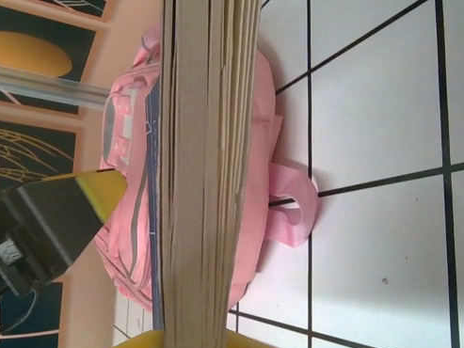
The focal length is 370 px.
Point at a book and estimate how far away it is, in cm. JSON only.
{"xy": [211, 20], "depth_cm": 5.6}
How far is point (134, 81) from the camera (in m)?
0.507
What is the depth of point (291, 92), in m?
0.311
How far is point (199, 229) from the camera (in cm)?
6.2
